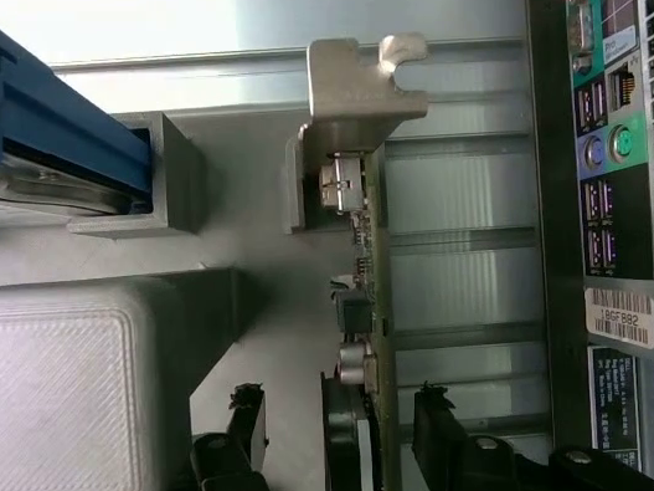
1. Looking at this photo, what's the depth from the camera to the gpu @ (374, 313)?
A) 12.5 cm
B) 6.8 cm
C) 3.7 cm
A
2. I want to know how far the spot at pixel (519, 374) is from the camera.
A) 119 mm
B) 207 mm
B
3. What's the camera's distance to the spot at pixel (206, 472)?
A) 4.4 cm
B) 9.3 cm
B
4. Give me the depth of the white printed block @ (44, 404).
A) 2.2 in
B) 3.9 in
A
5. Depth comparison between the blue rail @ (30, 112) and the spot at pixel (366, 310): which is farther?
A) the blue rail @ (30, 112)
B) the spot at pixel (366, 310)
B
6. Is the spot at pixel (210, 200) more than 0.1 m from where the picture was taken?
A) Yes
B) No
A
